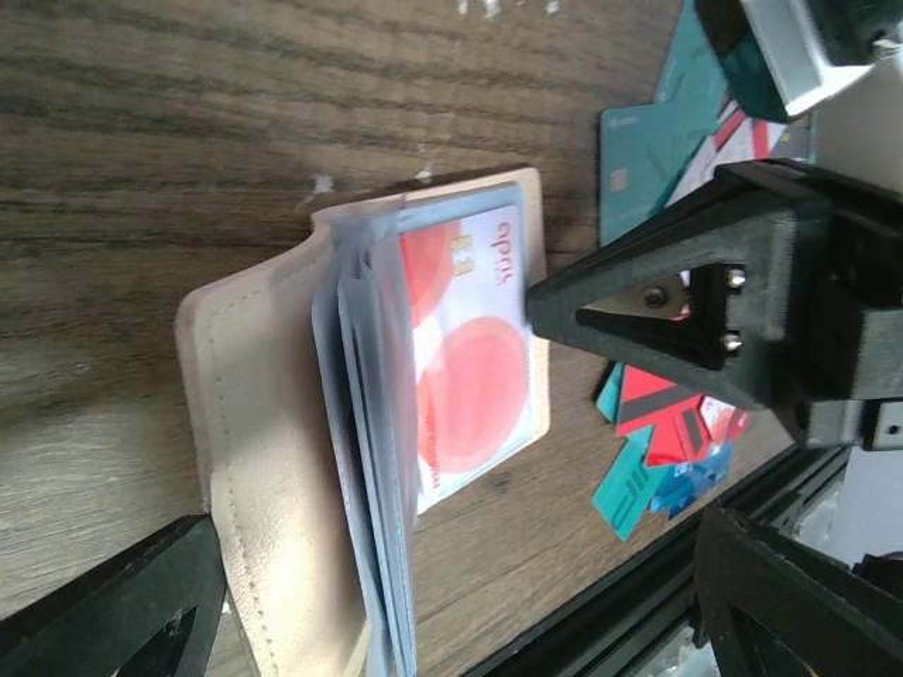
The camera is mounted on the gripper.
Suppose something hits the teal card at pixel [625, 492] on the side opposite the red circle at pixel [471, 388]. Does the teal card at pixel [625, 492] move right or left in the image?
left
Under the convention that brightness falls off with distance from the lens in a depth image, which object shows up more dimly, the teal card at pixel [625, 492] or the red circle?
the teal card
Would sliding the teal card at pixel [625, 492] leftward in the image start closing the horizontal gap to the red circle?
yes
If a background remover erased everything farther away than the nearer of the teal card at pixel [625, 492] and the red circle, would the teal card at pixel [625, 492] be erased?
yes
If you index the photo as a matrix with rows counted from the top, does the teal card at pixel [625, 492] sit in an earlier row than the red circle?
no
